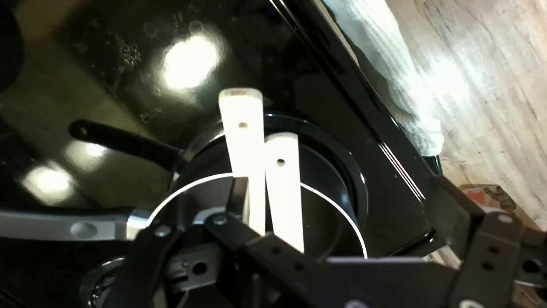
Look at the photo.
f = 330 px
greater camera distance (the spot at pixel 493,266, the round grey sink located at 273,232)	Round grey sink not visible
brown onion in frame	False
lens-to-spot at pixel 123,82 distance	338 mm
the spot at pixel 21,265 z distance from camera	445 mm
